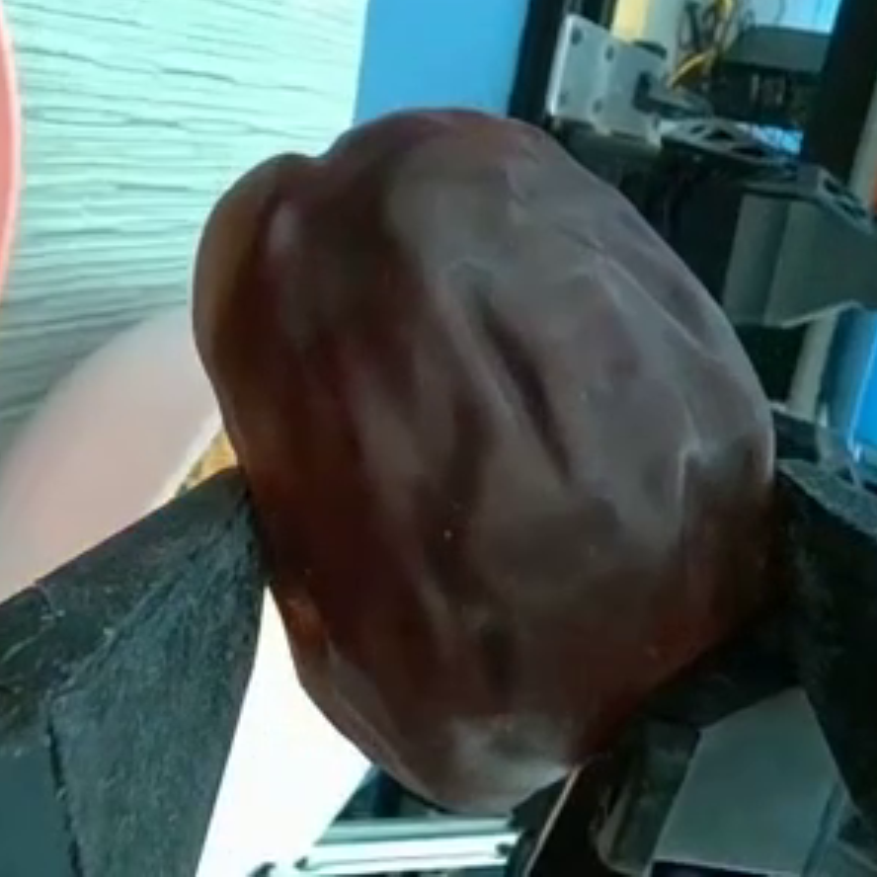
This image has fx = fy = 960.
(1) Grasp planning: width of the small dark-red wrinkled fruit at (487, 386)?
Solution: 5.5 cm
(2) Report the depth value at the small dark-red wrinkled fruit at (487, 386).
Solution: 9.2 cm
